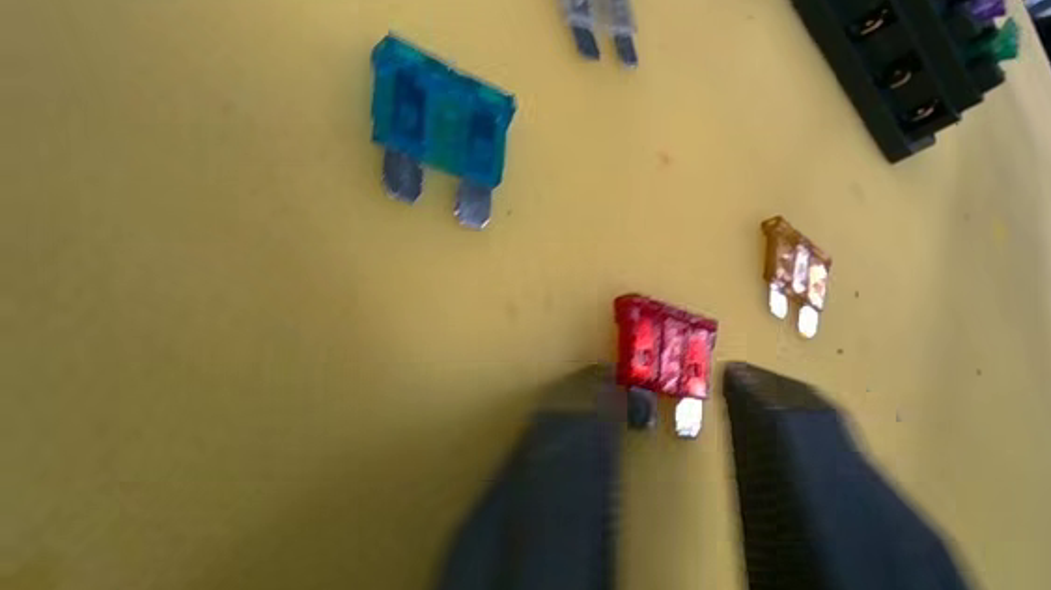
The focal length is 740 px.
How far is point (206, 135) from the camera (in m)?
0.075
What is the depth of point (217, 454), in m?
0.067
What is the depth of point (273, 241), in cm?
7.7
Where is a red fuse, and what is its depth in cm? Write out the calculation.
Pixel: (665, 342)
Edge pixels: (652, 424), (667, 304)
Size in the image = sqrt((667 - 652)^2 + (424 - 304)^2) = 121 px
Real size ≈ 1.8 cm
Distance = focal length * real size / size in the image = 740 * 1.8 / 121 = 11.0 cm
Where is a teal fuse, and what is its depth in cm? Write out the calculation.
Pixel: (441, 118)
Edge pixels: (372, 107), (503, 161)
Size in the image = sqrt((503 - 372)^2 + (161 - 107)^2) = 142 px
Real size ≈ 1.8 cm
Distance = focal length * real size / size in the image = 740 * 1.8 / 142 = 9.4 cm
